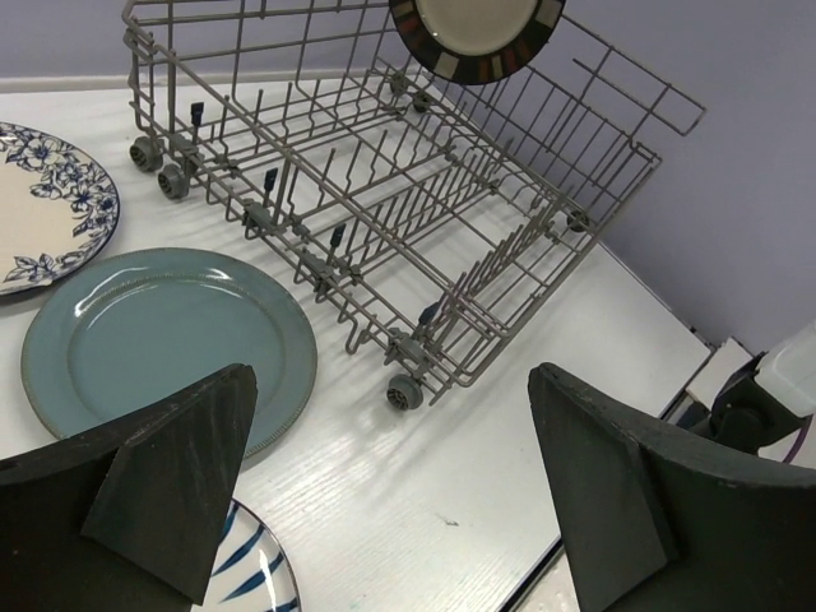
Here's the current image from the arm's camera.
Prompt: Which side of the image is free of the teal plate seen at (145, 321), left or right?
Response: right

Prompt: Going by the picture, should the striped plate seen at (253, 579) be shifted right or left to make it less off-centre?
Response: right

